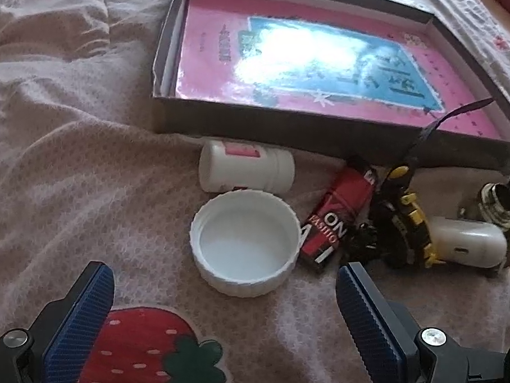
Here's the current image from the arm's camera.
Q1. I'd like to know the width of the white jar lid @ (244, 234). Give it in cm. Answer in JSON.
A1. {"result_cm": 4.8}

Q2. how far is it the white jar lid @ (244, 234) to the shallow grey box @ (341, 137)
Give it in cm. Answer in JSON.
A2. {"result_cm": 8.4}

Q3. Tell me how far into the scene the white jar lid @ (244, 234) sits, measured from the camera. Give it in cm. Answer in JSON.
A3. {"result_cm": 15.9}

